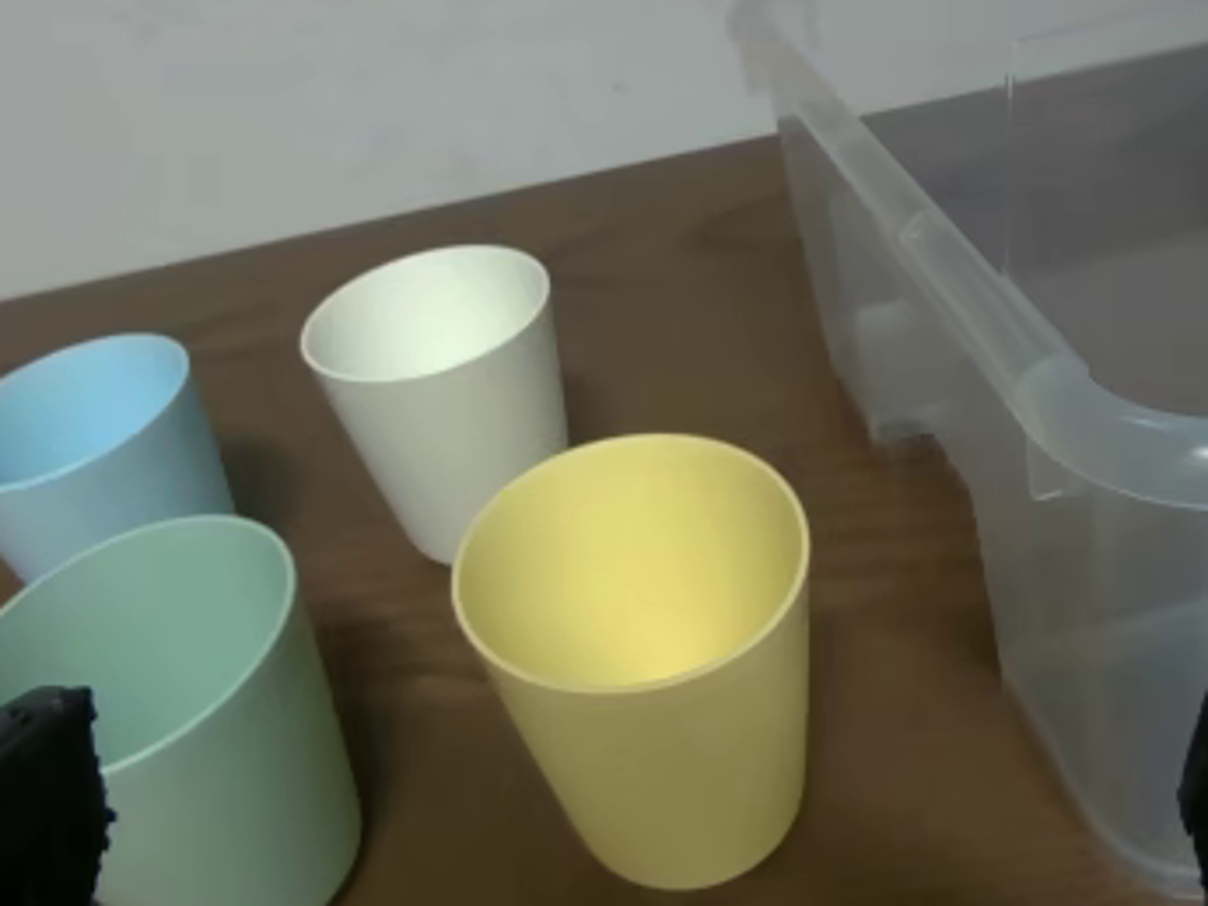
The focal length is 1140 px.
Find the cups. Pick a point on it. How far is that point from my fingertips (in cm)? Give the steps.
Where the fingertips would meet: at (608, 740), depth ≈ 9.5 cm
Cups: at (632, 809), depth ≈ 23.6 cm
Ahead = object depth − fingertip depth = 23.6 − 9.5 = 14.1 cm
Right of the fingertips ≈ 0.3 cm
Down from the fingertips ≈ 6.4 cm
Distance = √(ahead² + right² + down²) = √(14.1² + 0.3² + 6.4²) = 15.5 cm
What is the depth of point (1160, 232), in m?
0.434
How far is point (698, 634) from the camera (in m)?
0.289
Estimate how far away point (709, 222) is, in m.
0.535
